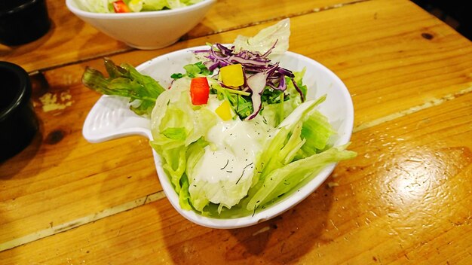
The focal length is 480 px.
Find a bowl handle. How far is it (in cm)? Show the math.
Position in the image: (114, 120)
Endpoints: (85, 120), (150, 121)
Apparent size = √((150 - 85)² + (121 - 120)²) = 65 px
Real size ≈ 4.2 cm
Distance from the camera = focal length × real size / apparent size = 480 × 4.2 / 65 = 31.0 cm
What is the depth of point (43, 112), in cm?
39.7
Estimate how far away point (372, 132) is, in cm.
36.9
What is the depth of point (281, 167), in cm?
28.4
